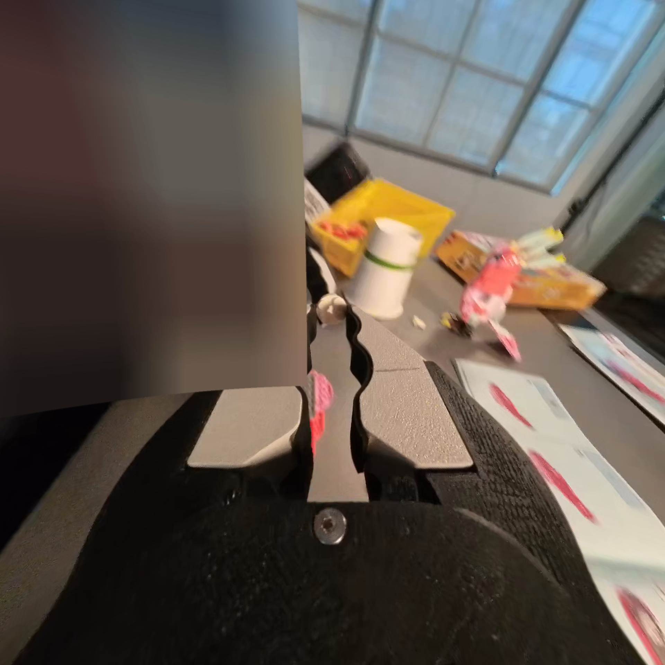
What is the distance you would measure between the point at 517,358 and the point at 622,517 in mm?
188

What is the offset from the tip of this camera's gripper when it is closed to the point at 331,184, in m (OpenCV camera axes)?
(-0.001, -0.128, 0.115)

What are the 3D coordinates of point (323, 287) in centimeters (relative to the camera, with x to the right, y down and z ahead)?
(-0.7, -3.3, 20.6)

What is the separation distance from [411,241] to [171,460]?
33.1 centimetres

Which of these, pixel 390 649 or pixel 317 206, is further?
pixel 317 206

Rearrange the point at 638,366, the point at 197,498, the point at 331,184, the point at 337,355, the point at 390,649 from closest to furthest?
the point at 390,649 < the point at 197,498 < the point at 331,184 < the point at 337,355 < the point at 638,366

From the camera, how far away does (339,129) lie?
8.347 feet

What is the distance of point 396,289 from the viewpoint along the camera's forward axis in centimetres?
37.0

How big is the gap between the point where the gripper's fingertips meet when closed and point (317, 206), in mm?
177

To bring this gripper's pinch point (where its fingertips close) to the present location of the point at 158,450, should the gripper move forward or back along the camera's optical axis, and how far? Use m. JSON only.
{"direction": "back", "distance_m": 0.086}

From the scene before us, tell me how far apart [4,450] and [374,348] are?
1.142 feet

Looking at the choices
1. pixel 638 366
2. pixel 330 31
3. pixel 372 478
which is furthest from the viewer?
pixel 330 31

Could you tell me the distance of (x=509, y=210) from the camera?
2.967 meters

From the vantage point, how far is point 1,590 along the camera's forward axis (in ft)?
0.424

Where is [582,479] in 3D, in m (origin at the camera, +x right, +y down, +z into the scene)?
(0.219, 0.128, 0.244)

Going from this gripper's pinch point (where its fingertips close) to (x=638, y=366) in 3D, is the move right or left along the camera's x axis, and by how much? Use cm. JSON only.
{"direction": "right", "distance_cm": 48.6}

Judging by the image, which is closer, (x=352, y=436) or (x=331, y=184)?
(x=352, y=436)

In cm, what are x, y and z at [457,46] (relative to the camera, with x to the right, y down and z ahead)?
(101.3, -231.3, 225.7)

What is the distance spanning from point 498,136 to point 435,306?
3149 mm

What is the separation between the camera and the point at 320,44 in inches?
88.60

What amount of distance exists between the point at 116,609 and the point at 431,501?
0.186 feet

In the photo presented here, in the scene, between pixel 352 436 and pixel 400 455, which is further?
pixel 352 436

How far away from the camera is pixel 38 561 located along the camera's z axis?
0.139 meters

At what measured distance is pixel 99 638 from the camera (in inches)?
1.52

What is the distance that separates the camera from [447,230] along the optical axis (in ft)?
9.932

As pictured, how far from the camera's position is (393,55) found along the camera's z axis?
2288mm

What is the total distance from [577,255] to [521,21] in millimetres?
2129
